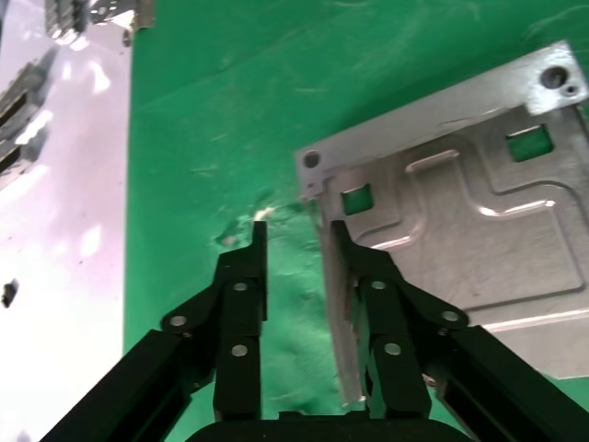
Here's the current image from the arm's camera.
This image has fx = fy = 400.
Looking at this photo, what's the depth of pixel <157, 160>, in centimetres?
27.0 centimeters.

Tell me the distance from the camera to pixel <394, 227>. [centimetres]
18.8 centimeters.

Is pixel <369, 224> less than 31 centimeters from the camera?
Yes.

